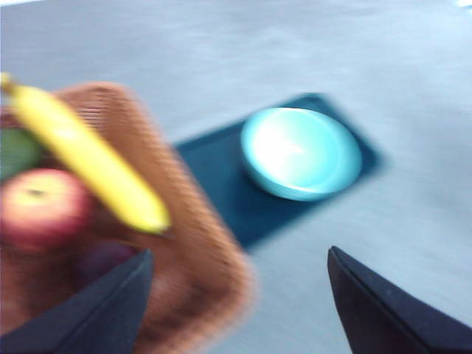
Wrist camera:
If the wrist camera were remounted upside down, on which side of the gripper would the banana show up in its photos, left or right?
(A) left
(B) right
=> (B) right
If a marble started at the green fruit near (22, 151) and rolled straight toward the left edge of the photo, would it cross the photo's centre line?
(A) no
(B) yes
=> (A) no
